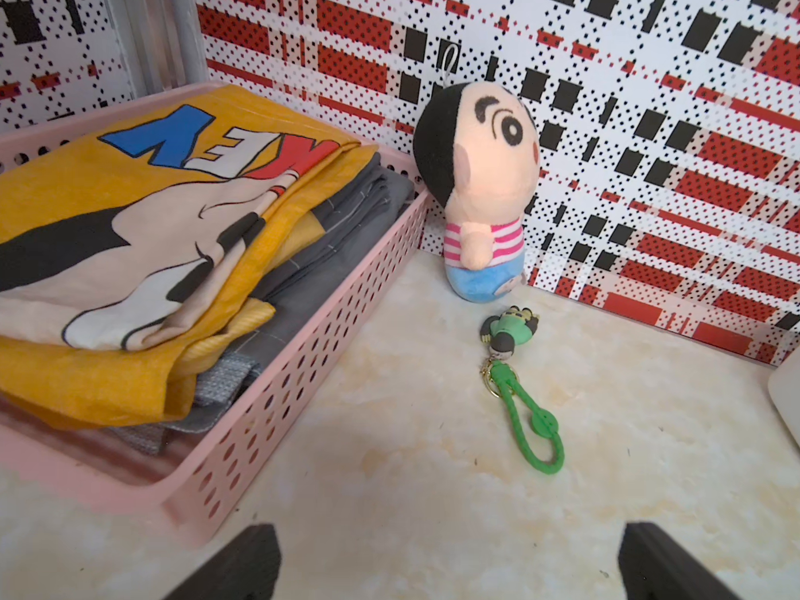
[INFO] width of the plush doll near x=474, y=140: 8.3 cm
